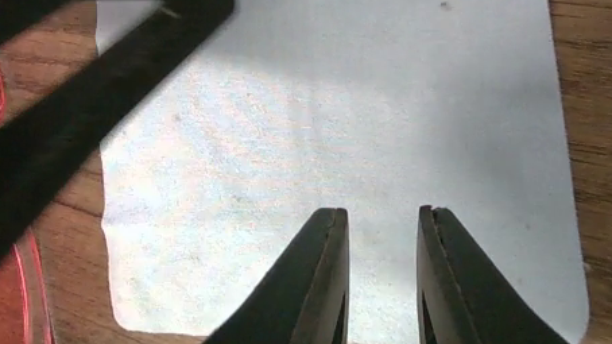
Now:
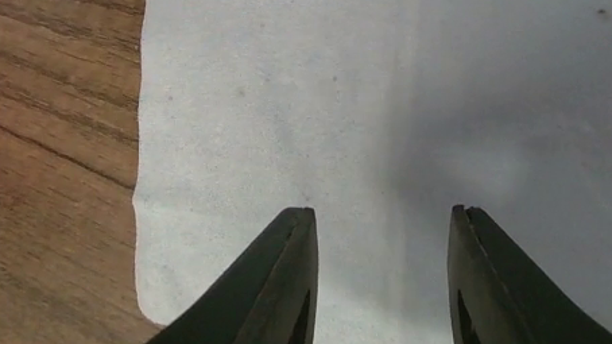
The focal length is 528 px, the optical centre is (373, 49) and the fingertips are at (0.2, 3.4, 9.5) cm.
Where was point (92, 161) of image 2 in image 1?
[67, 198]
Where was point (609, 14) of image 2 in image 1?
[450, 5]
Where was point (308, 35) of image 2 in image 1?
[223, 61]
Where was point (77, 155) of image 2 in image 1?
[55, 196]
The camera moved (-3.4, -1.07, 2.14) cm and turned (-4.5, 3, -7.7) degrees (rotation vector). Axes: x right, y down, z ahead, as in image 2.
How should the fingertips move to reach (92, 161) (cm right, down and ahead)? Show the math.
Match in image 1: (67, 198)
Lens distortion: small
Corrected for the turn = (67, 198) rotated by (4.5, -3, 7.7) degrees = (19, 114)
Disparity in x = 19 - 92 = -73 px
Pixels from centre = 19 - 373 = -354 px
Depth = (focal length * move right - pixels from centre * move ahead) / disparity = (528 * (-3.4) - (-354) * 2.14) / (-73) = (-1795.2 - (-757.56)) / (-73) = -1037.64 / (-73) = 14.2 cm
Right of the camera = (x - centre x) * depth / focal length = (92 - 373) * 14.2 / 528 = -7.6 cm
Down from the camera = (y - centre y) * depth / focal length = (161 - 49) * 14.2 / 528 = 3.0 cm
From the fingertips = (right, down, depth) - fingertips = (-7.6, 3.0, 14.2) - (0.2, 3.4, 9.5) = (-7.8, -0.4, 4.7) cm
Is that point where the fingertips would close? no
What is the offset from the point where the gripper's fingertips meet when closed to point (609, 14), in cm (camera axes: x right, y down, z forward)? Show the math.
Match in image 1: (450, 5)
Lens distortion: small
Corrected for the turn = (450, 5) rotated by (4.5, -3, 7.7) degrees = (431, -28)
Disparity in x = 431 - 609 = -178 px
Pixels from centre = 431 - 373 = 58 px
Depth = (focal length * move right - pixels from centre * move ahead) / disparity = (528 * (-3.4) - 58 * 2.14) / (-178) = (-1795.2 - 124.12) / (-178) = -1919.32 / (-178) = 10.8 cm
Right of the camera = (x - centre x) * depth / focal length = (609 - 373) * 10.8 / 528 = 4.8 cm
Down from the camera = (y - centre y) * depth / focal length = (14 - 49) * 10.8 / 528 = -0.7 cm
From the fingertips = (right, down, depth) - fingertips = (4.8, -0.7, 10.8) - (0.2, 3.4, 9.5) = (4.6, -4.1, 1.3) cm
Is that point where the fingertips would close? no
